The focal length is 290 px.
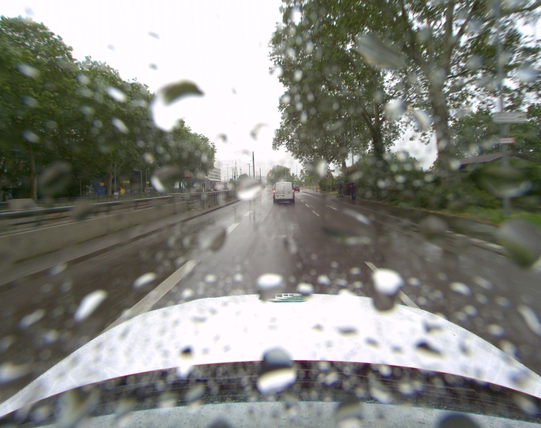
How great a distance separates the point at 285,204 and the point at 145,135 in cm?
3987

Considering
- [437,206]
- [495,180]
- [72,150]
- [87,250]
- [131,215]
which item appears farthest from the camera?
[72,150]

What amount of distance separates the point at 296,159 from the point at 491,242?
172 feet

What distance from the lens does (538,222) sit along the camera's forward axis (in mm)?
8090

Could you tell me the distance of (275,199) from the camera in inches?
887

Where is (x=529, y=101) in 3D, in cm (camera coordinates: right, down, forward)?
(1545, -660, 1626)

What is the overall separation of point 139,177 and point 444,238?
5624 centimetres

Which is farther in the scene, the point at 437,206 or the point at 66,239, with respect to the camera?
the point at 437,206

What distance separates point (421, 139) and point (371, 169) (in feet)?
15.1

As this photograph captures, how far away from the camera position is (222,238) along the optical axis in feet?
23.6

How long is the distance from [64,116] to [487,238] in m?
36.6

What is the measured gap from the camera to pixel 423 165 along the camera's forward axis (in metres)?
16.0

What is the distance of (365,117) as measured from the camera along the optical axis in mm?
23101

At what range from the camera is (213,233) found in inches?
317

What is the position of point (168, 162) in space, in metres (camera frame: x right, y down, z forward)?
(-24.57, -12.52, 70.13)

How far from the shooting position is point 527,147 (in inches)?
1958

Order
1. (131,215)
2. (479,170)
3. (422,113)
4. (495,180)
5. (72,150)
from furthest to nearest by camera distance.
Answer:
(72,150) → (422,113) → (479,170) → (495,180) → (131,215)

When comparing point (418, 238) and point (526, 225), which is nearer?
point (418, 238)

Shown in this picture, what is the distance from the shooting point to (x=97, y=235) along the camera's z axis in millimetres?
7258

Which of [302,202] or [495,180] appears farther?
[302,202]

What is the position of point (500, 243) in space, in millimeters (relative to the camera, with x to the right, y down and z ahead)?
(4929, 609, 6181)

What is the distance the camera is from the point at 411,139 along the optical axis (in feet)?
82.0

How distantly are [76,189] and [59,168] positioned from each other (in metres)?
4.88
